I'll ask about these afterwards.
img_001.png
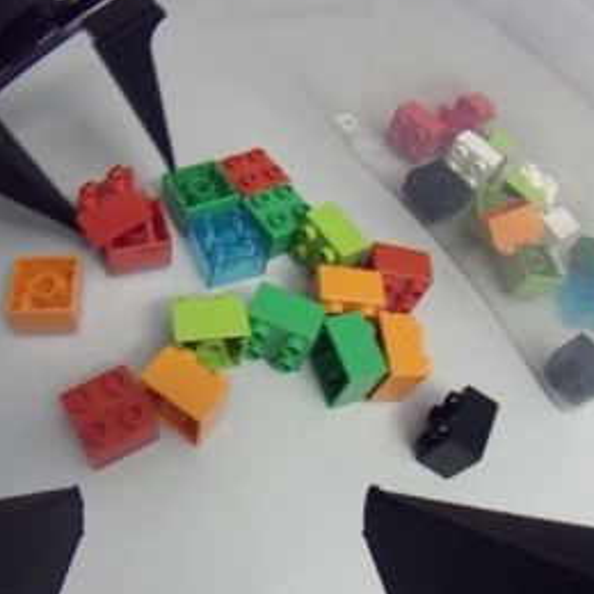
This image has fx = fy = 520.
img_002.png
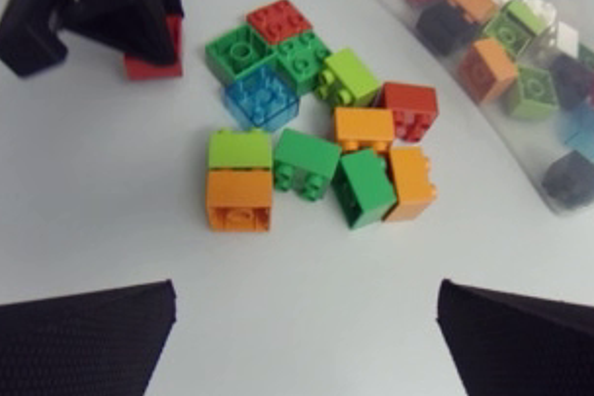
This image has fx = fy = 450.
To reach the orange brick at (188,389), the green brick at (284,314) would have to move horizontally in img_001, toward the left.
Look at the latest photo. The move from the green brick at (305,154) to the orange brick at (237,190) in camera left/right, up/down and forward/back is 3.2 centimeters to the left, 1.7 centimeters down and 1.3 centimeters back.
